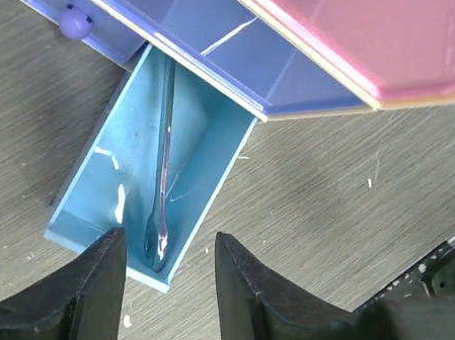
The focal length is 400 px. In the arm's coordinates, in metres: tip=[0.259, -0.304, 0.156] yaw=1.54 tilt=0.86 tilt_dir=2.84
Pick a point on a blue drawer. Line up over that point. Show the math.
Blue drawer: pixel (107, 190)
Spot straight below the gripper: (112, 204)
Offset right in the picture ≈ -0.003 m
Offset up in the picture ≈ 0.010 m
Picture right, in the arm's axes = (cos(yaw), sin(yaw)) = (cos(1.54), sin(1.54)) = (0.031, 1.000)
Picture up, in the arm's axes = (-sin(yaw), cos(yaw)) = (-1.000, 0.031)
Move = offset right · picture right + offset up · picture up = -0.003 · (0.031, 1.000) + 0.010 · (-1.000, 0.031) = (-0.010, -0.003) m
Target = tip + move = (0.259, -0.304) + (-0.010, -0.003) = (0.249, -0.307) m
Distance to move = √((-0.010)² + (-0.003)²) = 0.010 m
Lined up already (within 0.02 m)? 0.010 < 0.02, so yes
